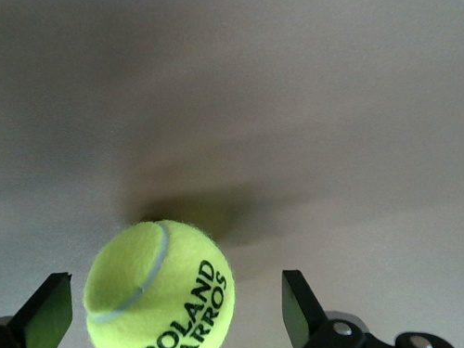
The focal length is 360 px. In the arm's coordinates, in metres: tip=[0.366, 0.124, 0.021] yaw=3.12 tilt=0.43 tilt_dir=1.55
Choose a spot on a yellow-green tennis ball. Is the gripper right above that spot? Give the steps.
Yellow-green tennis ball: pixel (160, 294)
Where the gripper would land: (177, 277)
Gap right in the picture ~ -0.004 m
Gap up in the picture ~ 0.017 m (measured in the arm's xy plane; from this camera angle, the point appears below the landing spot)
Picture right, in the arm's axes = (cos(yaw), sin(yaw)) = (cos(3.12), sin(3.12)) = (-1.000, 0.022)
Picture up, in the arm's axes = (-sin(yaw), cos(yaw)) = (-0.022, -1.000)
Move = gap right * picture right + gap up * picture up = -0.004 * (-1.000, 0.022) + 0.017 * (-0.022, -1.000) = (0.004, -0.017) m
Target = tip + move = (0.366, 0.124) + (0.004, -0.017) = (0.370, 0.107) m
Length of the move = sqrt(0.004**2 + (-0.017)**2) = 0.017 m
Lined up (within 0.02 m)? 0.017 < 0.02, so yes
